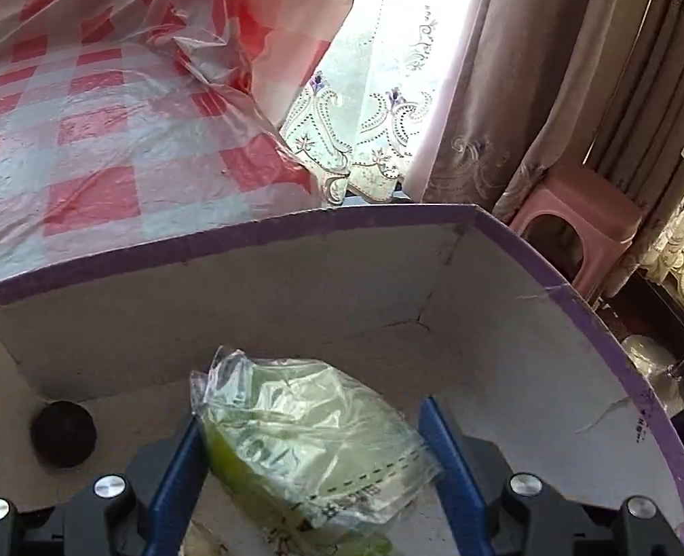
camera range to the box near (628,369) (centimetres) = 19
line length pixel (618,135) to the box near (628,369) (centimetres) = 131
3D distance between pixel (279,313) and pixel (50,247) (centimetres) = 14
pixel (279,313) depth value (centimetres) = 26
